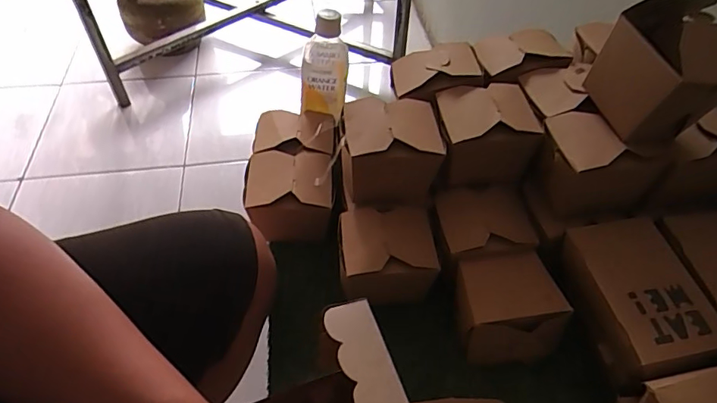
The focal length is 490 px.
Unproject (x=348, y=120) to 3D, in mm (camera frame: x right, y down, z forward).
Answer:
(-11, -83, 508)

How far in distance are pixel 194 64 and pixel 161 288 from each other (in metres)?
1.290

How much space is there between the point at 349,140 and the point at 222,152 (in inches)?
35.06

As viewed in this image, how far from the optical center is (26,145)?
137.2cm

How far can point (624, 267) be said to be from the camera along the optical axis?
476 mm

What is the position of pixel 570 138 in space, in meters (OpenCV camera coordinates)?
(0.214, -0.064, 0.498)

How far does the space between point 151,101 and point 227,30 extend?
0.374m

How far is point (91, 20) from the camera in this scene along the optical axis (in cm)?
129.5

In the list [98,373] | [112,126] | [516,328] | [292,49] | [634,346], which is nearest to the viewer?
[98,373]

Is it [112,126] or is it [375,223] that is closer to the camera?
[375,223]

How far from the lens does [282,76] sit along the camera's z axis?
176.2 cm

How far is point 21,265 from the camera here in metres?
0.317

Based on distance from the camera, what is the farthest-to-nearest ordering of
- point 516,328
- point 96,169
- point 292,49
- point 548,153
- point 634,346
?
point 292,49
point 96,169
point 548,153
point 516,328
point 634,346

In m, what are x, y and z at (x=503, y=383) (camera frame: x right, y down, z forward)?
(0.153, 0.192, 0.519)

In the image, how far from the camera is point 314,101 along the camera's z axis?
64.3 centimetres

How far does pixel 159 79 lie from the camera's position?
1.584 meters

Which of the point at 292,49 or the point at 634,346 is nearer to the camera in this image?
the point at 634,346

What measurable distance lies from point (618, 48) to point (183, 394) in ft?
1.588

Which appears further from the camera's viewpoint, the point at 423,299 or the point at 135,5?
the point at 135,5

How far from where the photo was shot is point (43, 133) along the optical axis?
1387mm

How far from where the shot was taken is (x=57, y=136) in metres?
1.384

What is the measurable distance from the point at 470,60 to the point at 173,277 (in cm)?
38.9

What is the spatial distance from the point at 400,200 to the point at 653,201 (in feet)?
0.910
